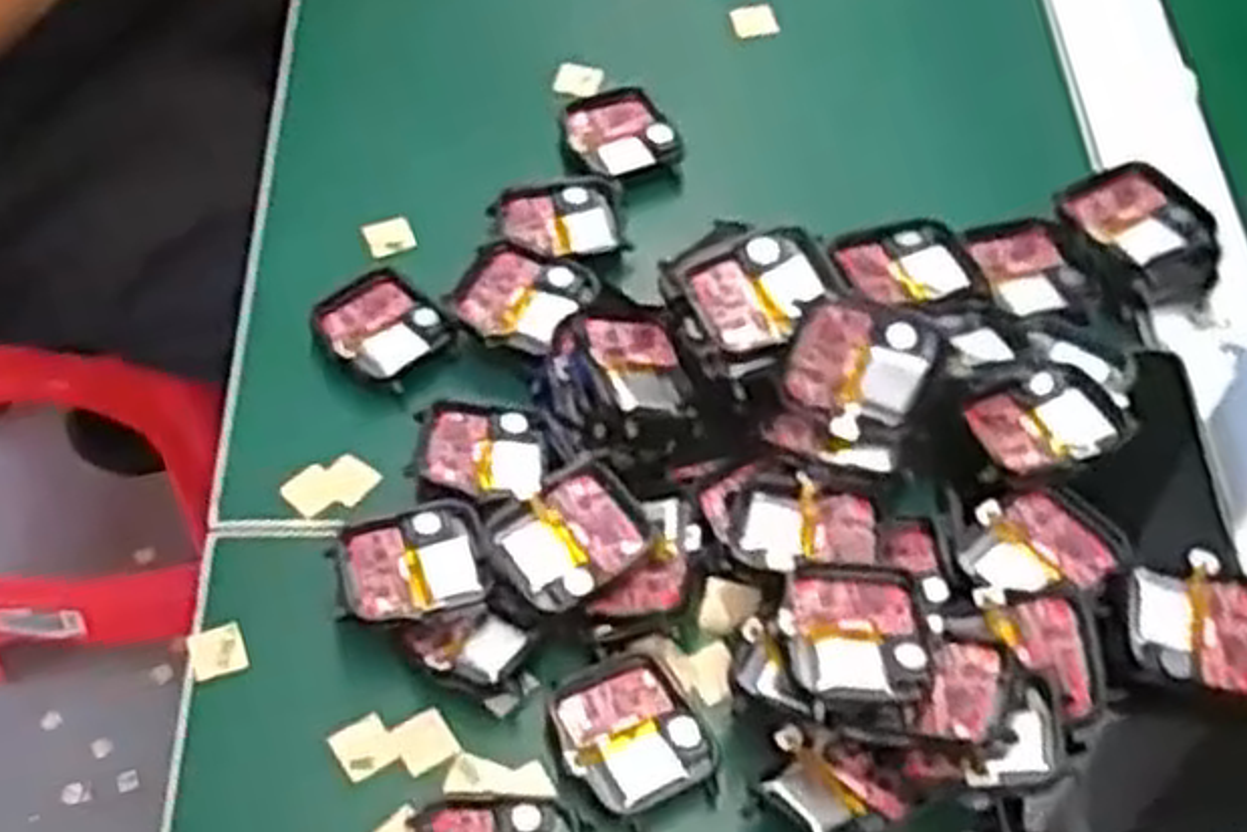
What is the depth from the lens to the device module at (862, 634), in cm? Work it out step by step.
Edge pixels: (775, 631), (932, 631)
True size parallel to the image plane ~ 4.1 cm
Apparent size = 932 - 775 = 157 px
Focal length ~ 1440 px
Distance from the camera = focal length * true size / apparent size = 1440 * 4.1 / 157 = 37.6 cm
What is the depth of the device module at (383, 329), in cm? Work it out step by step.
Edge pixels: (332, 365), (426, 296)
True size parallel to the image plane ~ 3.8 cm
Apparent size = sqrt((426 - 332)**2 + (365 - 296)**2) = 117 px
Distance from the camera = focal length * true size / apparent size = 1440 * 3.8 / 117 = 46.8 cm
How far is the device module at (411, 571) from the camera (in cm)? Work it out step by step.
Edge pixels: (337, 584), (484, 549)
True size parallel to the image plane ~ 4.4 cm
Apparent size = sqrt((484 - 337)**2 + (584 - 549)**2) = 151 px
Distance from the camera = focal length * true size / apparent size = 1440 * 4.4 / 151 = 42.0 cm
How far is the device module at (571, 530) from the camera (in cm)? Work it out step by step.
Edge pixels: (497, 591), (637, 498)
True size parallel to the image plane ~ 4.8 cm
Apparent size = sqrt((637 - 497)**2 + (591 - 498)**2) = 168 px
Distance from the camera = focal length * true size / apparent size = 1440 * 4.8 / 168 = 41.1 cm
